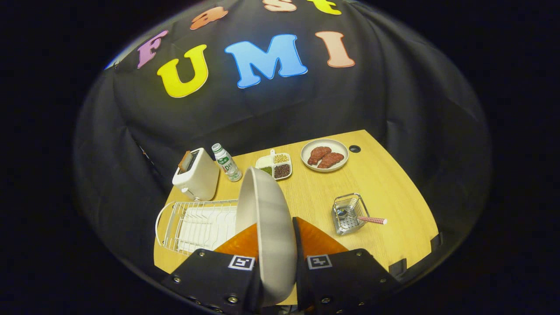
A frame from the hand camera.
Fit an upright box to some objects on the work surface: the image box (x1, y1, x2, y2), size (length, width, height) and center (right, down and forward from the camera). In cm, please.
- metal fry basket: [331, 193, 369, 235]; [15.2, 12.9, 7.8]; [20.8, 16.9, 35.1] cm

